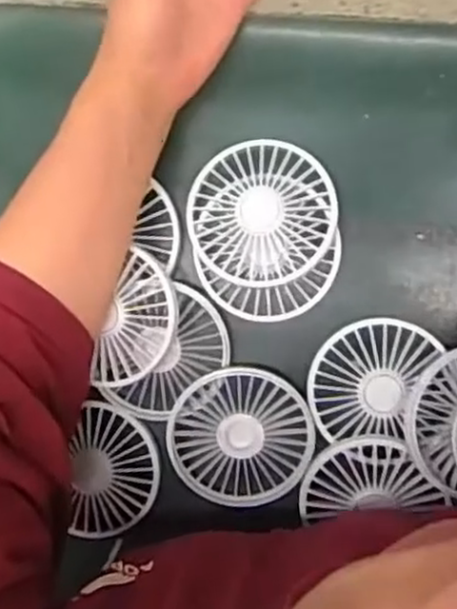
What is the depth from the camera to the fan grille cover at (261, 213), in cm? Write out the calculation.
Edge pixels: (185, 213), (338, 213)
Real size parallel to the image plane ≈ 9.1 cm
Size in the image = 338 - 185 = 153 px
Focal length ≈ 730 px
Distance from the camera = focal length * real size / size in the image = 730 * 9.1 / 153 = 43.4 cm
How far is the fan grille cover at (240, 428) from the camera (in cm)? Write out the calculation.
Edge pixels: (165, 436), (315, 436)
Real size parallel to the image plane ≈ 9.4 cm
Size in the image = 315 - 165 = 150 px
Distance from the camera = focal length * real size / size in the image = 730 * 9.4 / 150 = 45.7 cm
